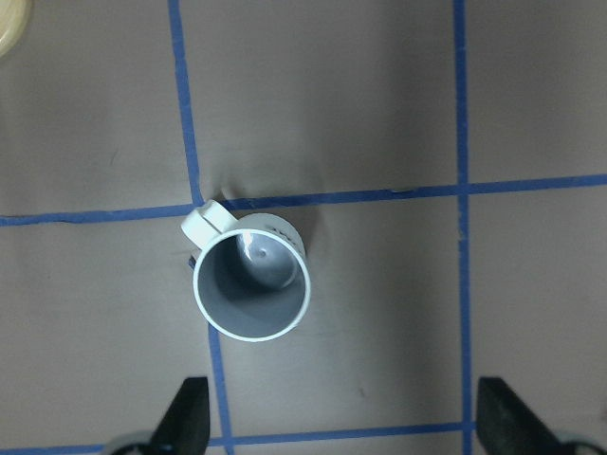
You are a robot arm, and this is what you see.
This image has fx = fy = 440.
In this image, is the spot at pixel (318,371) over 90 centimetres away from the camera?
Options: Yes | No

No

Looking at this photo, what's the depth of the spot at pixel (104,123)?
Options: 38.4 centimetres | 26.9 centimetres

38.4 centimetres

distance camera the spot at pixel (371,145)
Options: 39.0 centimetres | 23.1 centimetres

39.0 centimetres

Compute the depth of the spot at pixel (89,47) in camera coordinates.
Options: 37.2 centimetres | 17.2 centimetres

37.2 centimetres

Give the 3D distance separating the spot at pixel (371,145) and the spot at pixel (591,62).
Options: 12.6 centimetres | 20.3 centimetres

20.3 centimetres

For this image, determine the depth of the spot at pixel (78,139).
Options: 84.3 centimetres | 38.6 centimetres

38.6 centimetres

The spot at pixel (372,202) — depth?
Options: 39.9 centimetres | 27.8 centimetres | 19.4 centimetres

39.9 centimetres

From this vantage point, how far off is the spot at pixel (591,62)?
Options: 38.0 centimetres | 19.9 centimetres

38.0 centimetres

